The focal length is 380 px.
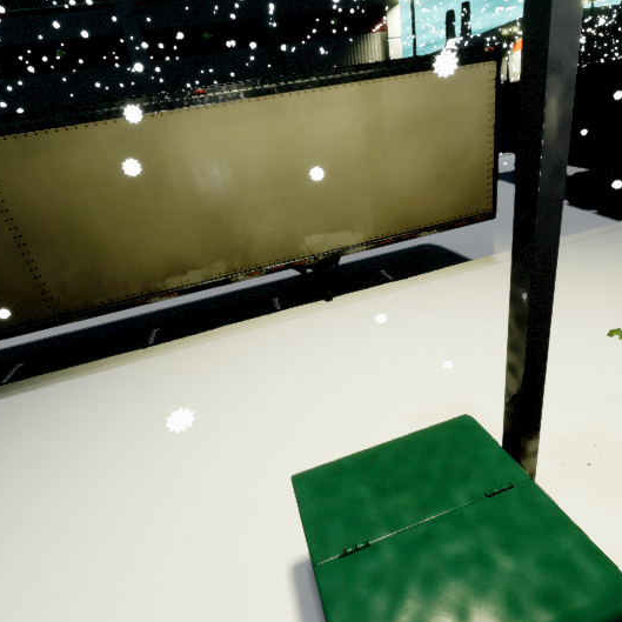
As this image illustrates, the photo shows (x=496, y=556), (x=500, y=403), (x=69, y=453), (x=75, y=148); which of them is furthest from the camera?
(x=75, y=148)

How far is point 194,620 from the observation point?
286 centimetres

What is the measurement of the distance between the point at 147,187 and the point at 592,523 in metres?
6.14

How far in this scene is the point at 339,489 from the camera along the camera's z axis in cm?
242

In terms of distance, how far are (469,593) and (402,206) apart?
5664 millimetres

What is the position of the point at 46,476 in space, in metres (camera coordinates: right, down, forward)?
(-2.93, 1.82, 4.39)

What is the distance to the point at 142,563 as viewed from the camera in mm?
3289

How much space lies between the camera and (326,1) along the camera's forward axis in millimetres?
22294

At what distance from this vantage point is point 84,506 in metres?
3.93

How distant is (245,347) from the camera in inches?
241

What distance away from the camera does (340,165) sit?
5.89 m

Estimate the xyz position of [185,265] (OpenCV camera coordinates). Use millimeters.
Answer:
(-1970, -737, 5956)

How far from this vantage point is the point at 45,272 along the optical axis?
5.52m

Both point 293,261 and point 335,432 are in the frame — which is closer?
point 335,432

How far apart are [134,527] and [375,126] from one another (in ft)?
19.6

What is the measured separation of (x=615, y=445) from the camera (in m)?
3.42

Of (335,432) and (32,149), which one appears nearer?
(335,432)

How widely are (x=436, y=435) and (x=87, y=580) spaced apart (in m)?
3.07

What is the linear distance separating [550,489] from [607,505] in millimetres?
382

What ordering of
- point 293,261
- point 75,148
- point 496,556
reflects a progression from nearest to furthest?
point 496,556 → point 75,148 → point 293,261

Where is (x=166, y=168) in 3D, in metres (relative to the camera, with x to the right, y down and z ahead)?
(-2.06, -2.04, 5.34)

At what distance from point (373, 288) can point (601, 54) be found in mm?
64780
